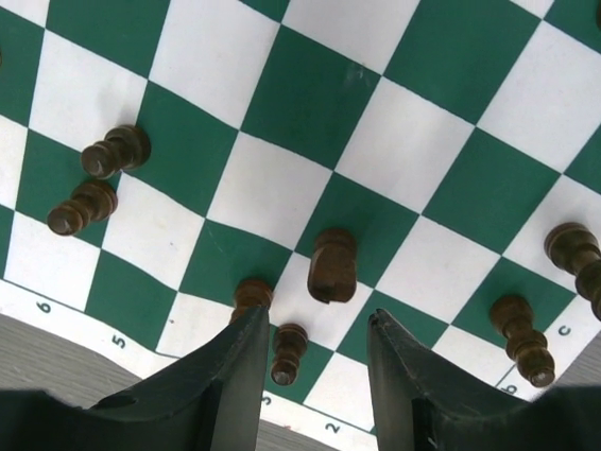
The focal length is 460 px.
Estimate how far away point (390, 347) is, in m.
0.103
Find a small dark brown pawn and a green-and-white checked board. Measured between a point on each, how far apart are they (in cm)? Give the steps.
Small dark brown pawn: pixel (89, 206), depth ≈ 17.0 cm
Green-and-white checked board: pixel (417, 122), depth ≈ 16.0 cm
Gap in the image plane ≈ 12.3 cm
Depth gap = 17.0 - 16.0 = 1.0 cm
Straight-line distance = √(gap in the image plane² + depth gap²) = √(12.3² + 1.0²) = 12.3 cm
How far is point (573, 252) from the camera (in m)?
0.163
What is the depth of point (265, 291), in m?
0.191
